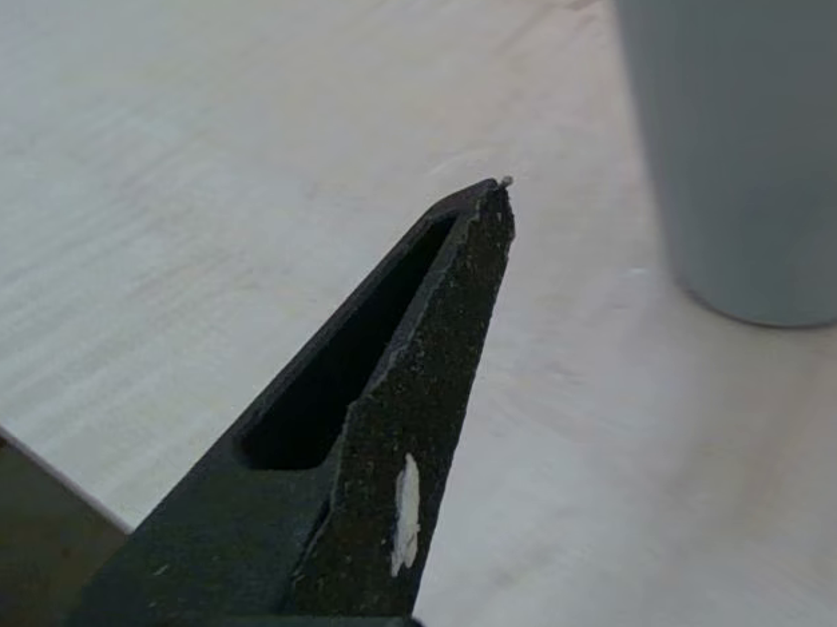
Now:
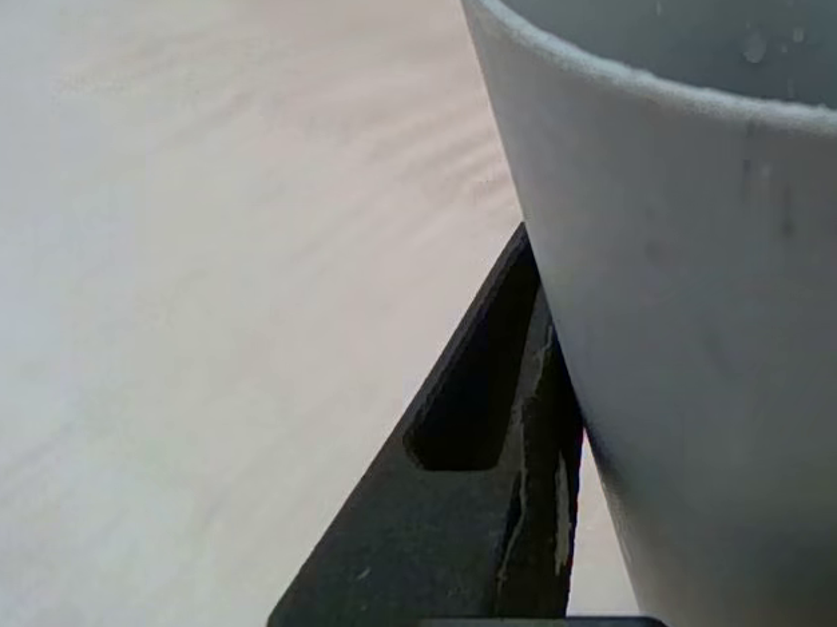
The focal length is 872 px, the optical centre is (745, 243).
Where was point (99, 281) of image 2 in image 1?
[176, 48]
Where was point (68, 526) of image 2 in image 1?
[203, 197]
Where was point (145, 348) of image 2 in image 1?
[229, 90]
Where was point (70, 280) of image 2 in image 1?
[151, 47]
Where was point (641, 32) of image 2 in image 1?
out of view
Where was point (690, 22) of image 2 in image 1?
out of view
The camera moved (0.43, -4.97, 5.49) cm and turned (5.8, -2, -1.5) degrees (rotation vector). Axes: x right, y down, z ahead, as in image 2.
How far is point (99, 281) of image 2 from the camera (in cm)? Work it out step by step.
Same point in image 1: (176, 48)
Lens distortion: small
Corrected for the turn = (176, 48) rotated by (-5.8, 2, 1.5) degrees = (232, 128)
Shift in y = 128 - 281 = -153 px
Pixels from centre = 128 - 243 = -115 px
Depth = (focal length * move down - pixels from centre * move ahead) / shift = (872 * (-4.97) - (-115) * 5.49) / (-153) = (-4333.84 - (-631.35)) / (-153) = -3702.49 / (-153) = 24.2 cm
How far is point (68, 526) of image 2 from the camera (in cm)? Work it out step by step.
Same point in image 1: (203, 197)
Lens distortion: too large to triangulate
Depth by eye ≈ 17.4 cm
